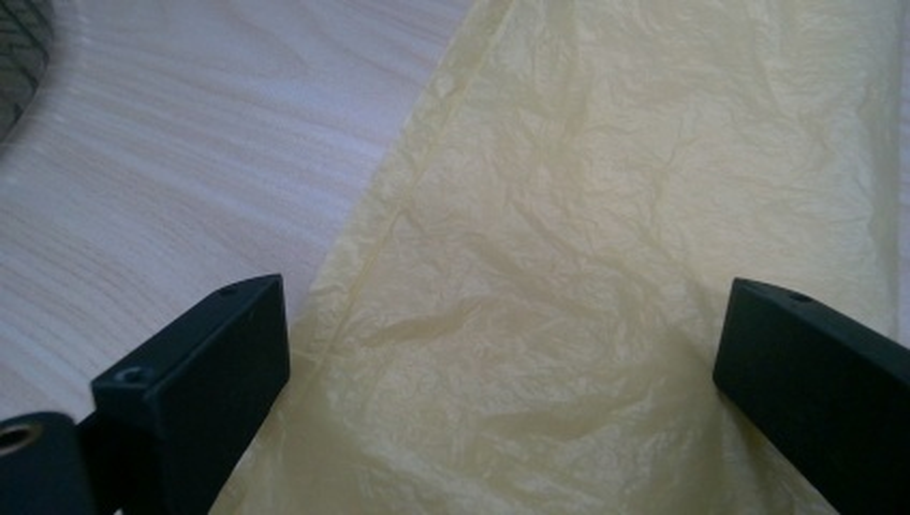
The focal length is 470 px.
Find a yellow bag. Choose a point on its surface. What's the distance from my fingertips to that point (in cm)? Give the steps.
Where the fingertips would meet: at (491, 284), depth ≈ 11.2 cm
Yellow bag: at (602, 237), depth ≈ 11.4 cm
Forward = object depth - fingertip depth = 11.4 - 11.2 = 0.2 cm
Right of the fingertips ≈ 2.7 cm
Down from the fingertips ≈ -1.2 cm
Total distance = √(forward² + right² + down²) = √(0.2² + 2.7² + (-1.2)²) = 3.0 cm
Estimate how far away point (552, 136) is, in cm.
12.7
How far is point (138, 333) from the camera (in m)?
0.105
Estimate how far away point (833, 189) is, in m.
0.117
